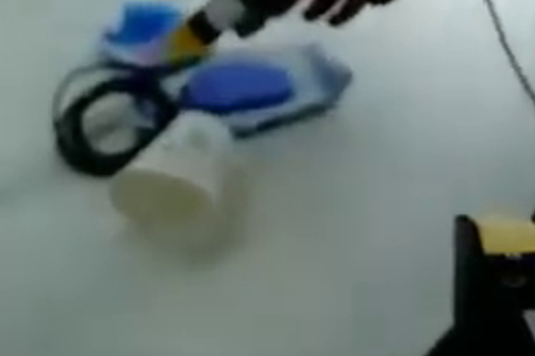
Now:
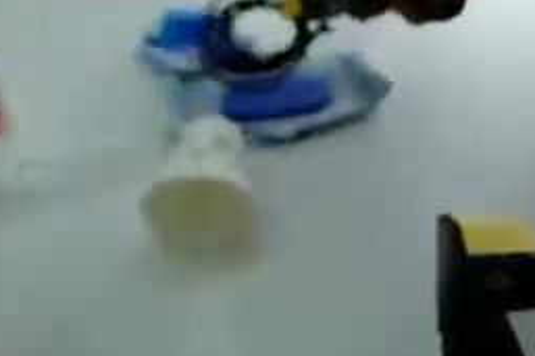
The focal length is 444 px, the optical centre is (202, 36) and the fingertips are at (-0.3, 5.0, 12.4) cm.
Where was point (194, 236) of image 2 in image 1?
[176, 228]
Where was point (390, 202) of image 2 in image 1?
[365, 192]
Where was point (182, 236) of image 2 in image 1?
[163, 228]
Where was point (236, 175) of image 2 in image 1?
[216, 169]
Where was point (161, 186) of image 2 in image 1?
[136, 180]
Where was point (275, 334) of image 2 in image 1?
[258, 324]
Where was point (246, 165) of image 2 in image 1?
[226, 159]
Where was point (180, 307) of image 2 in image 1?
[162, 297]
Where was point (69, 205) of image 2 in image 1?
[39, 200]
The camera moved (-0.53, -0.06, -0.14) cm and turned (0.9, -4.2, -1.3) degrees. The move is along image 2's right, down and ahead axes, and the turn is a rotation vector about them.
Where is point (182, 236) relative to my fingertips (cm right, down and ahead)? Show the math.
In image 1: (163, 228)
Lens distortion: too large to triangulate
Estimated depth ≈ 28.6 cm
Right of the camera ≈ -1.4 cm
Down from the camera ≈ 13.9 cm
From the fingertips = (right, down, depth) - fingertips = (-1.4, 13.9, 28.6) - (-0.3, 5.0, 12.4) = (-1.1, 8.9, 16.2) cm
If I closed now, would that point be between the fingertips? no
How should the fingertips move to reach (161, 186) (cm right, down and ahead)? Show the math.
In image 1: (136, 180)
Lens distortion: small
Without the rotation = (136, 180) rotated by (-0.9, 4.2, 1.3) degrees = (165, 185)
Disparity in x = 165 - 161 = 4 px, too small to triangulate
Estimated depth ≈ 26.8 cm
Right of the camera ≈ -2.6 cm
Down from the camera ≈ 9.4 cm
From the fingertips = (right, down, depth) - fingertips = (-2.6, 9.4, 26.8) - (-0.3, 5.0, 12.4) = (-2.3, 4.4, 14.4) cm
If I closed now, would that point be between the fingertips? no
